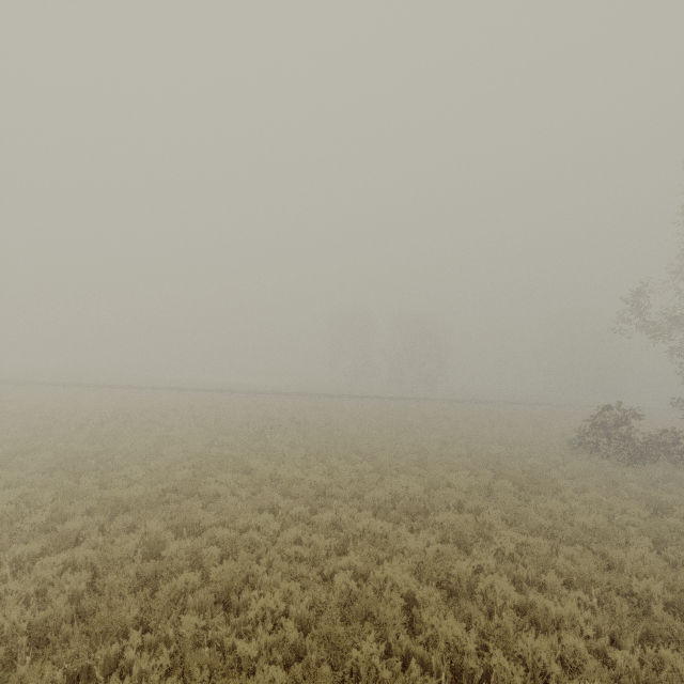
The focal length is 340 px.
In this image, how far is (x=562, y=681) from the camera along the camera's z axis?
4871 millimetres

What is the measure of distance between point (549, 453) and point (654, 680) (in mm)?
13602

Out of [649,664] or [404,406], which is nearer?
[649,664]

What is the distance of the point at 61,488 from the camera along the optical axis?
33.0 feet

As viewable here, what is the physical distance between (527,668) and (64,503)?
10.2 metres

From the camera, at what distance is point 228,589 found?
624 centimetres

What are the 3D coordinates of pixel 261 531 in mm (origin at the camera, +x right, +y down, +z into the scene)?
(-1956, 4598, 8289)

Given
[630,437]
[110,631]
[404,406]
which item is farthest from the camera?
[404,406]

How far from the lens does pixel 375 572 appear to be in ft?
21.3

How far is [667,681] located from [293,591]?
5683 mm

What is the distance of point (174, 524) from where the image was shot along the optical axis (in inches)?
309

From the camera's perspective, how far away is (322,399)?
111 ft

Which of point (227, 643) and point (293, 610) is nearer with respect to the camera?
point (227, 643)

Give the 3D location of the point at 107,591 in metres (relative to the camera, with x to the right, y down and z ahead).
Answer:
(-3.88, 4.12, 5.65)

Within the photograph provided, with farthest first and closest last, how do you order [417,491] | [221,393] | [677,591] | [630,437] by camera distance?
[221,393] → [630,437] → [417,491] → [677,591]

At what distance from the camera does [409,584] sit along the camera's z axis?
20.6ft

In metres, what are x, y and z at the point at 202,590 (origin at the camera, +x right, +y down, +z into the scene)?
(-2.38, 4.24, 5.83)

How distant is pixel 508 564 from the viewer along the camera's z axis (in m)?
7.32

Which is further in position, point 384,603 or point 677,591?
point 677,591
